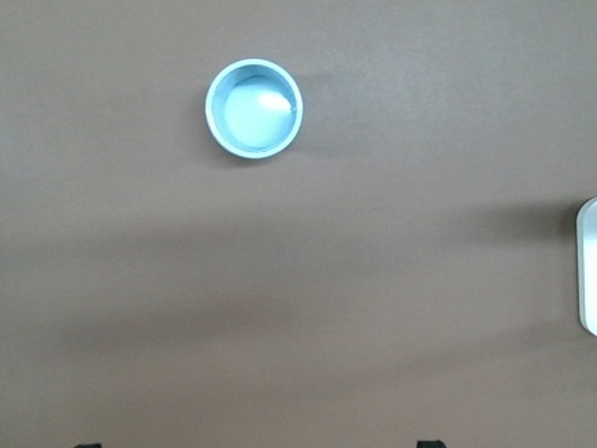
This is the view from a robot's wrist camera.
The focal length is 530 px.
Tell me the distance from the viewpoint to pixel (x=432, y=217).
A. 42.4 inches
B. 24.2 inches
B
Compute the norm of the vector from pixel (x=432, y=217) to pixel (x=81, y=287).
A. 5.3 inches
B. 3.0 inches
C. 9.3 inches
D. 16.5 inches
D
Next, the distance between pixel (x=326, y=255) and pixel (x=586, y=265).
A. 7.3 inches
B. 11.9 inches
B
